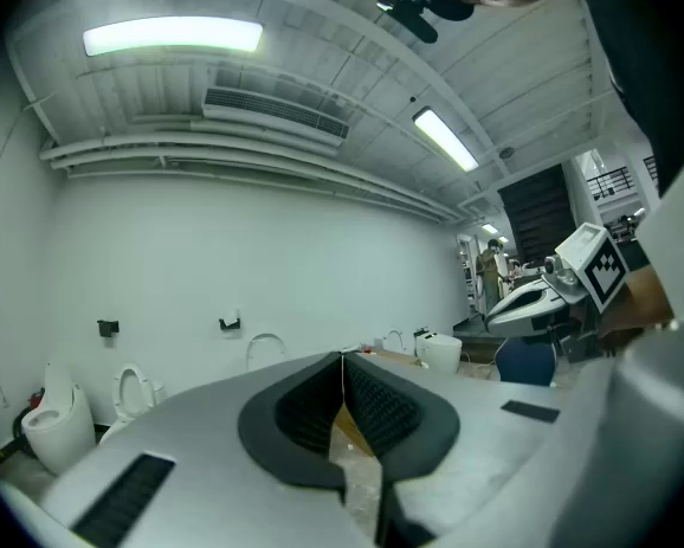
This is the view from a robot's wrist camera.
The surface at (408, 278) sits 2733mm from the camera.
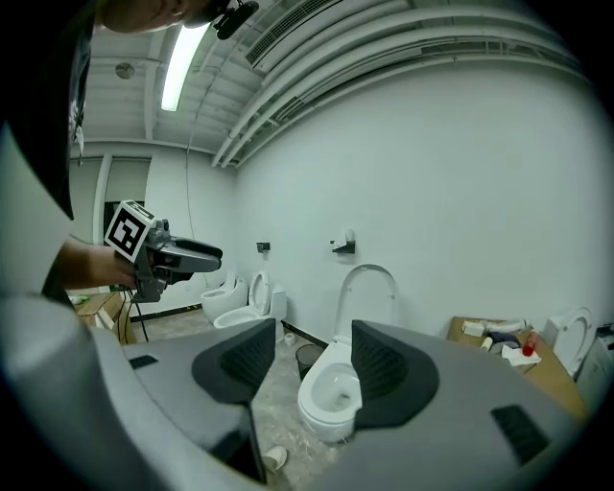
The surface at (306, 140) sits 1327mm from the camera.
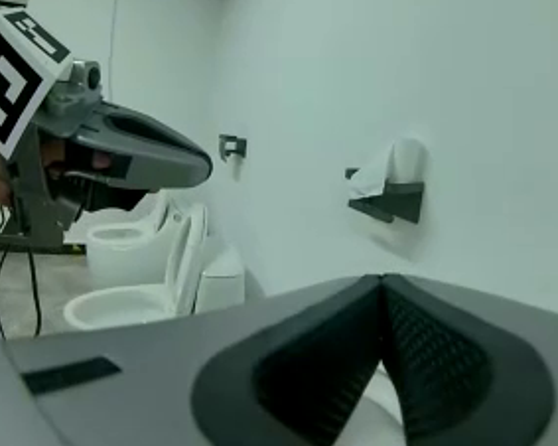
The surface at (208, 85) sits 2457mm from the camera.
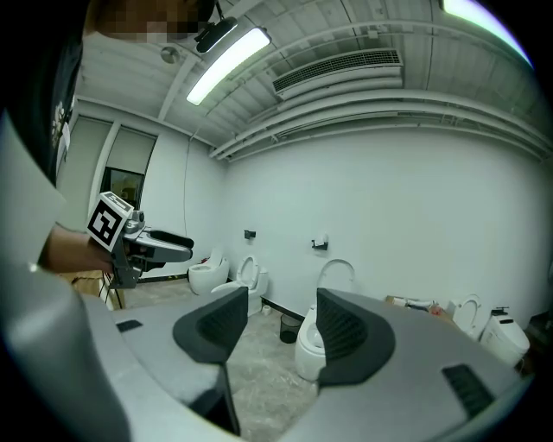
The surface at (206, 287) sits 1775mm from the camera.
